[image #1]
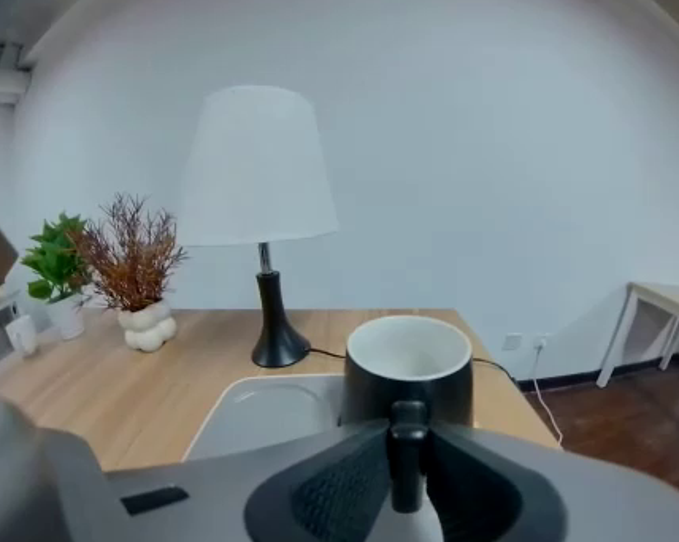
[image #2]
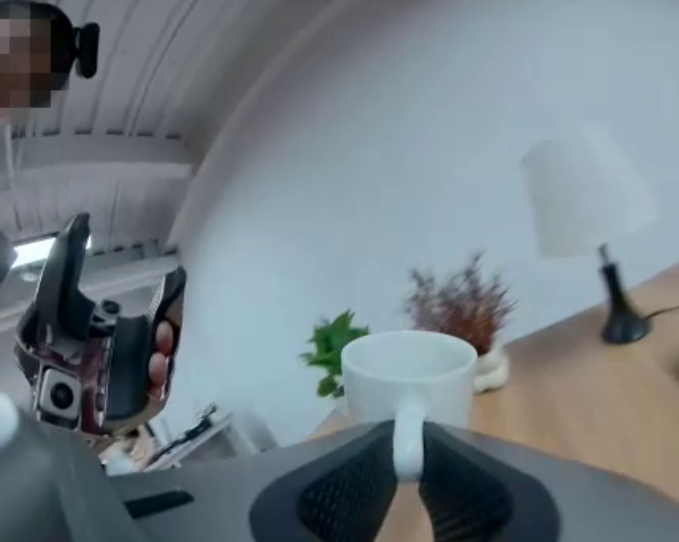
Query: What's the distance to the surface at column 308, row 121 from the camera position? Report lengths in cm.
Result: As far as I can tell, the surface at column 308, row 121 is 139.6 centimeters from the camera.
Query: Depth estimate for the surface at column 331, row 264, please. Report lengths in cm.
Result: In camera coordinates, the surface at column 331, row 264 has a depth of 148.0 centimeters.
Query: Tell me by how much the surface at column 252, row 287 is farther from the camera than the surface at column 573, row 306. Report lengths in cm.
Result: In this image, the surface at column 252, row 287 is behind the surface at column 573, row 306 by roughly 125.2 centimeters.
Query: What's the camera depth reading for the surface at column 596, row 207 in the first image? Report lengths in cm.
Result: The surface at column 596, row 207 in the first image lies at roughly 68.2 centimeters from the camera.
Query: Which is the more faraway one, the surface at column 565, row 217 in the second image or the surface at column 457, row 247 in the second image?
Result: Comparing the surface at column 565, row 217 in the second image with the surface at column 457, row 247 in the second image, the object at greater depth is the surface at column 457, row 247 in the second image.
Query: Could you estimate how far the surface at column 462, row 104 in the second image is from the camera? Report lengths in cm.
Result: The surface at column 462, row 104 in the second image lies at roughly 89.0 centimeters from the camera.
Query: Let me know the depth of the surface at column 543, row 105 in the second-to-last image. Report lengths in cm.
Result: Looking through the camera, the surface at column 543, row 105 in the second-to-last image is about 66.2 centimeters away.
